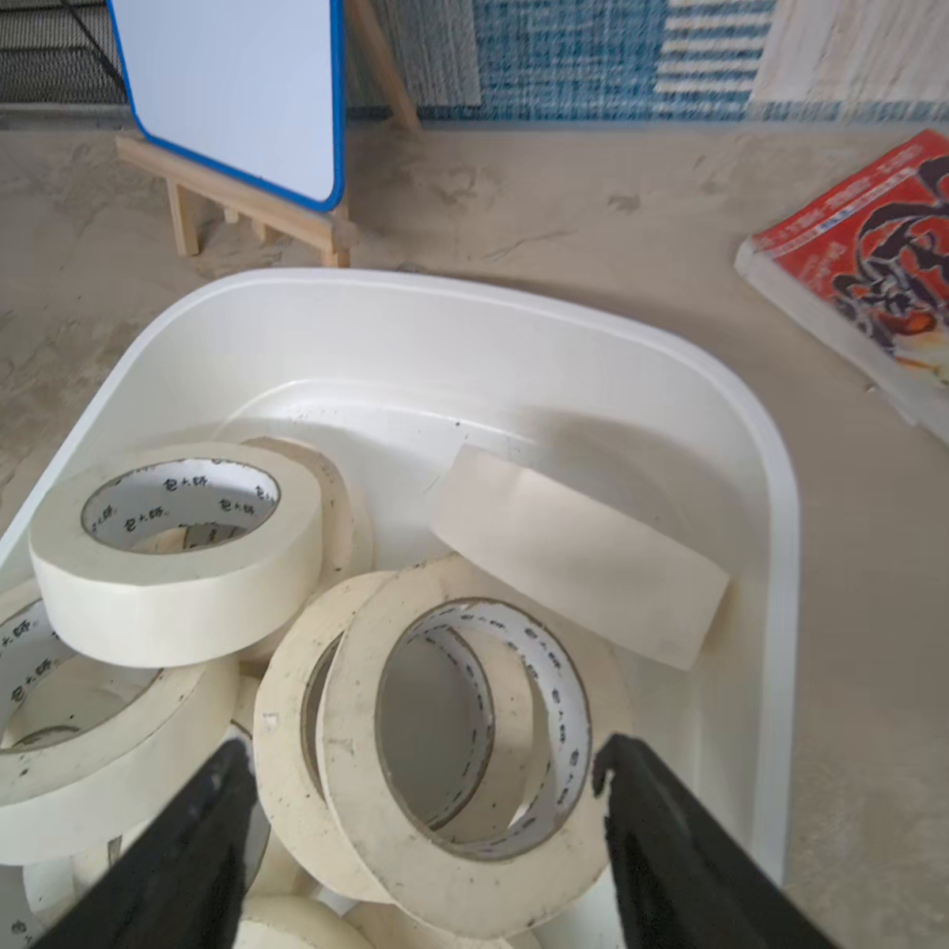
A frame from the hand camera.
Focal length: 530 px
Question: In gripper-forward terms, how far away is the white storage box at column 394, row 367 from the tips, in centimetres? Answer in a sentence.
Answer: Ignoring sideways offset, the white storage box at column 394, row 367 is ahead of the fingertips along the tool axis by 26.3 cm.

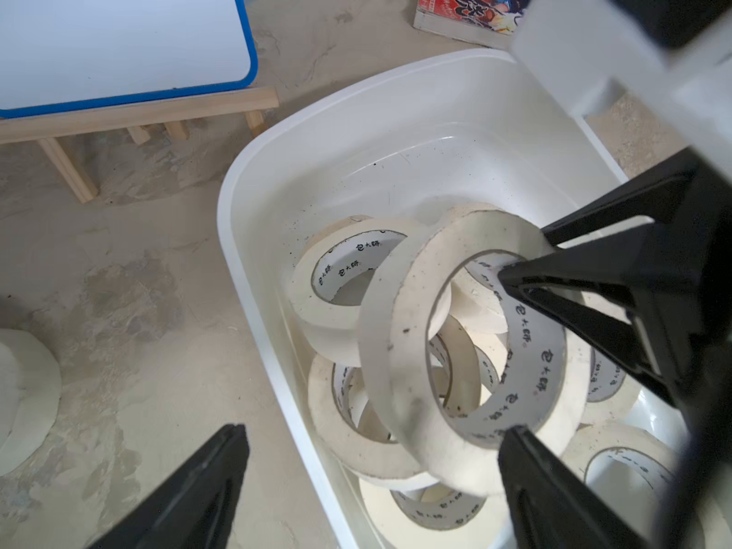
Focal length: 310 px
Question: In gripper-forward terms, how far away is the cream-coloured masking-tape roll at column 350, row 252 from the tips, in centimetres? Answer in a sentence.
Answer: Ignoring sideways offset, the cream-coloured masking-tape roll at column 350, row 252 is ahead of the fingertips along the tool axis by 16.1 cm.

